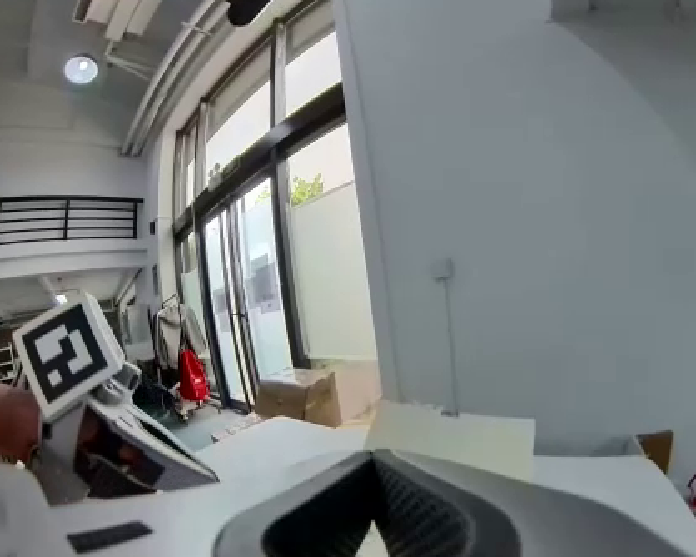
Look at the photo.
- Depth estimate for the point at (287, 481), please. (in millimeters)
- Estimated at 457 millimeters.
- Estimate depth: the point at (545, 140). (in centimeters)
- Around 80 centimeters.
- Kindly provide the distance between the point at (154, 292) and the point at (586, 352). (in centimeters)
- 511 centimeters or so.
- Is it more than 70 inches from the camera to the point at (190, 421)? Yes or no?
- Yes
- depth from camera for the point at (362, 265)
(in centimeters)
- About 164 centimeters from the camera.
